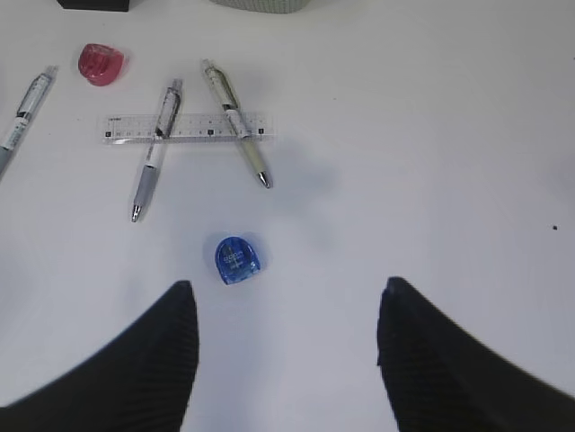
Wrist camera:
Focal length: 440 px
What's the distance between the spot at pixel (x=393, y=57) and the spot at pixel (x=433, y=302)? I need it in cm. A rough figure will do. About 25 cm apart.
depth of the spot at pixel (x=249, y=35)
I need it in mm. It's about 462 mm away.
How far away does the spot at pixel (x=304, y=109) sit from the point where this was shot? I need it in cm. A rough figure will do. Estimated at 44 cm.
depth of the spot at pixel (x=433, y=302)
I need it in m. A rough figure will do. Somewhere near 0.40 m.
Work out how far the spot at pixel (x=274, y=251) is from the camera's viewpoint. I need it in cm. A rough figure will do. Depth: 42 cm.
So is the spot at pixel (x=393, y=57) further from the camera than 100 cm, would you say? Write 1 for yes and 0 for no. 0
